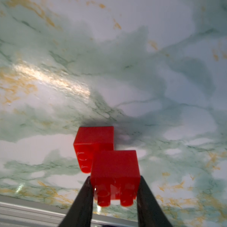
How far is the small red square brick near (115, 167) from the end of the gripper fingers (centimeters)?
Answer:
About 1.9 cm.
